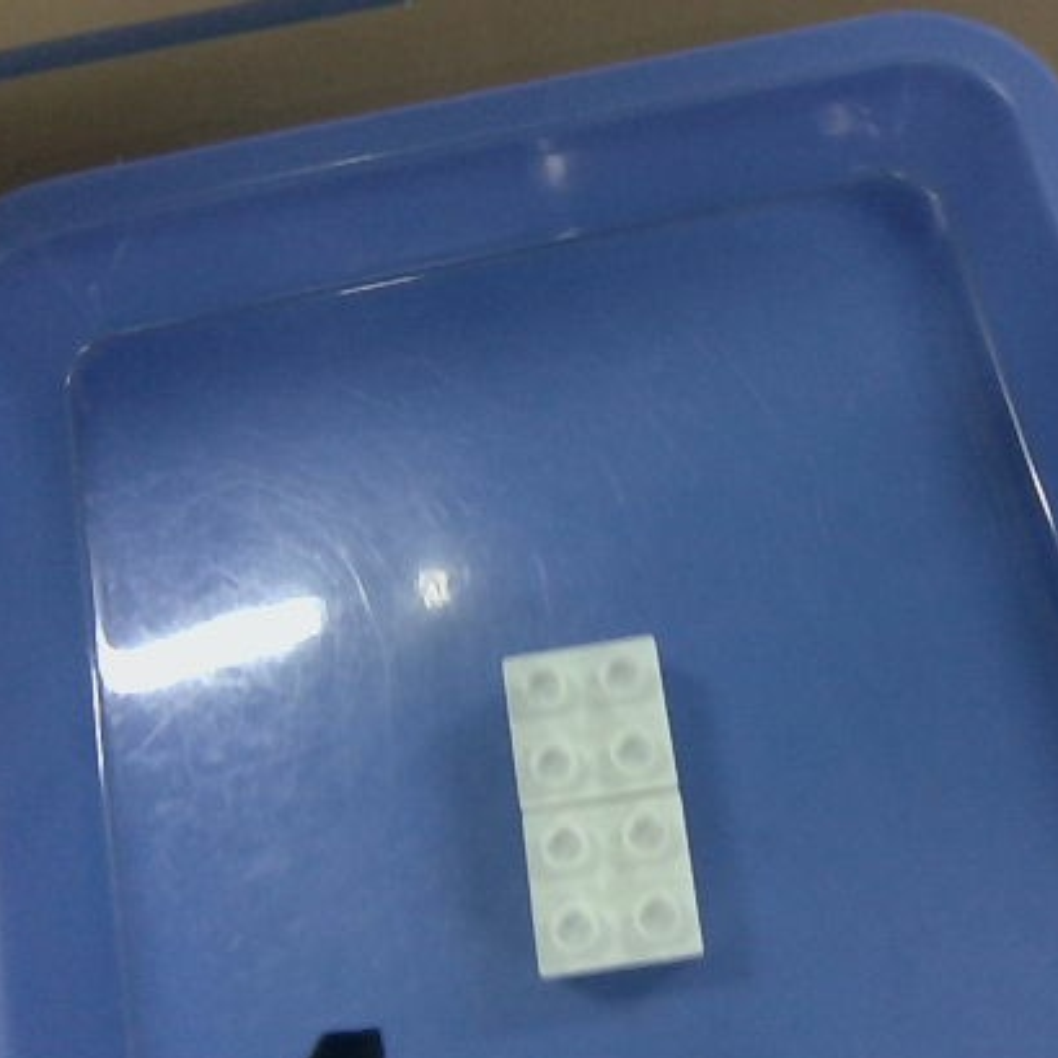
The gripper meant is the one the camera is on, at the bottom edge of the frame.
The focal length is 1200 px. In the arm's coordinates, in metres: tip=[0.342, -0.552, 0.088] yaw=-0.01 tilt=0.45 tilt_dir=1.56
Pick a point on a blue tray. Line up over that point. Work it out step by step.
Blue tray: at (751, 355)
Going straight down, the gripper lands at: (722, 1049)
Gap right in the picture: about 0.012 m
Gap up in the picture: about 0.156 m
Picture right, in the arm's axes = (cos(yaw), sin(yaw)) = (cos(-0.01), sin(-0.01)) = (1.000, -0.010)
Picture up, in the arm's axes = (-sin(yaw), cos(yaw)) = (0.010, 1.000)
Move = gap right * picture right + gap up * picture up = 0.012 * (1.000, -0.010) + 0.156 * (0.010, 1.000) = (0.014, 0.156) m
Goal = tip + move = (0.342, -0.552) + (0.014, 0.156) = (0.356, -0.396) m
Length of the move = sqrt(0.014^2 + 0.156^2) = 0.157 m
Lined up to begin with (within 0.02 m)? 0.157 >= 0.02, so no
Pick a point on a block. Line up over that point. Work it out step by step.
Block: at (609, 860)
Going straight down, the gripper lands at: (722, 1049)
Gap right in the picture: about -0.021 m
Gap up in the picture: about 0.036 m
Picture right, in the arm's axes = (cos(yaw), sin(yaw)) = (cos(-0.01), sin(-0.01)) = (1.000, -0.010)
Picture up, in the arm's axes = (-sin(yaw), cos(yaw)) = (0.010, 1.000)
Move = gap right * picture right + gap up * picture up = -0.021 * (1.000, -0.010) + 0.036 * (0.010, 1.000) = (-0.021, 0.036) m
Goal = tip + move = (0.342, -0.552) + (-0.021, 0.036) = (0.321, -0.516) m
Length of the move = sqrt((-0.021)^2 + 0.036^2) = 0.042 m
Lined up to begin with (within 0.02 m)? 0.042 >= 0.02, so no
